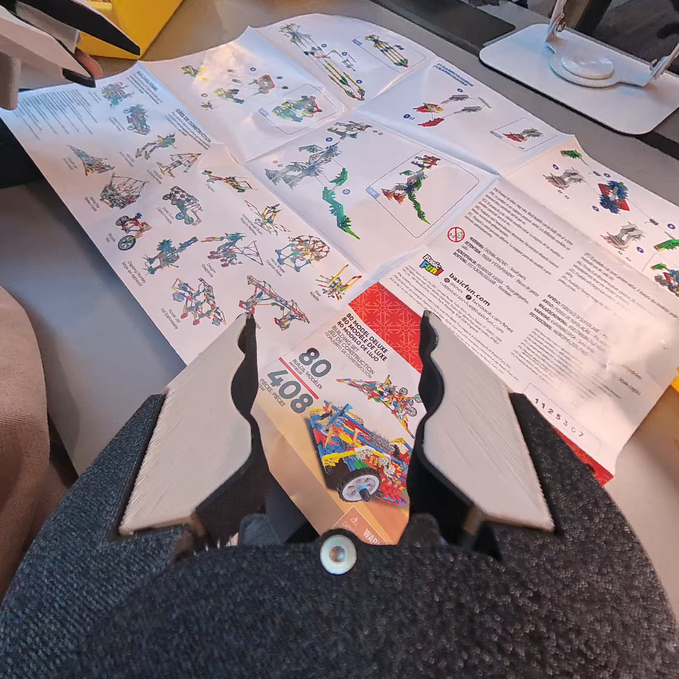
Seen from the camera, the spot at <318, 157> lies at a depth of 0.314 meters.
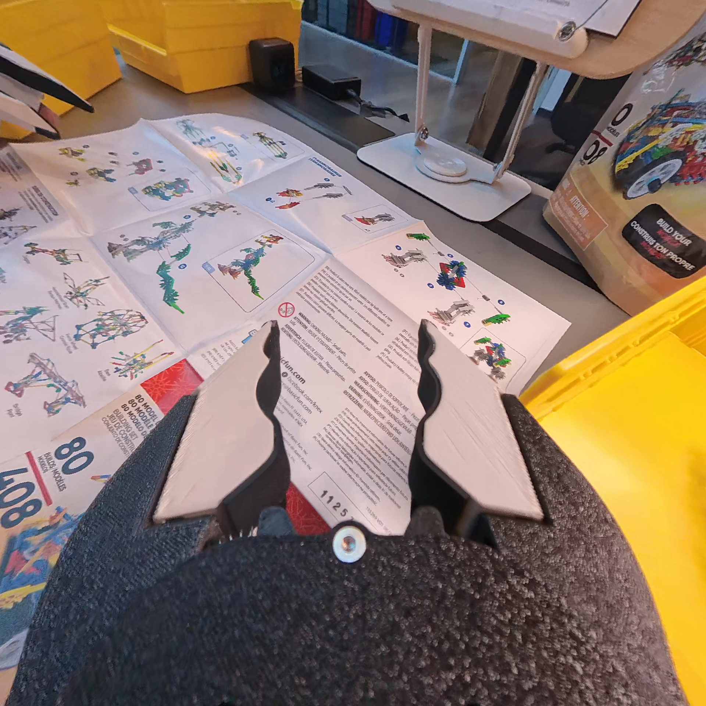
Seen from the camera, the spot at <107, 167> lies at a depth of 0.343 meters.
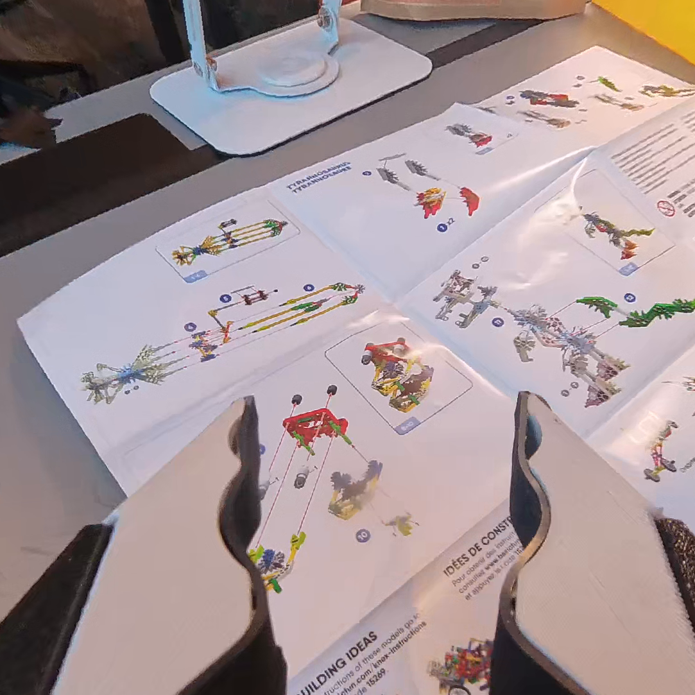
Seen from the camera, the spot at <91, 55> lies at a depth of 2.440 meters.
